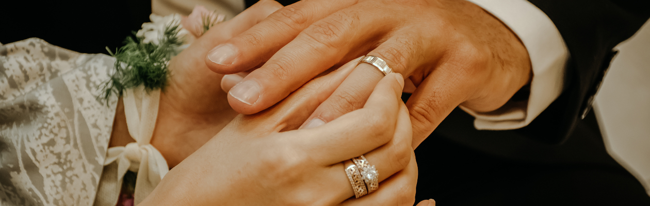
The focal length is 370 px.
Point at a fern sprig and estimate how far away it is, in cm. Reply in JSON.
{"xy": [143, 62], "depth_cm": 21.1}
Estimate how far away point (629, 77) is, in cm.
32.8
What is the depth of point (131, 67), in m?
0.216
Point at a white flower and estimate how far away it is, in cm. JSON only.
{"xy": [160, 28], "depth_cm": 23.6}
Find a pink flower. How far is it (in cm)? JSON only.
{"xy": [200, 20], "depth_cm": 24.2}
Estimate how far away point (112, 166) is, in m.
0.230
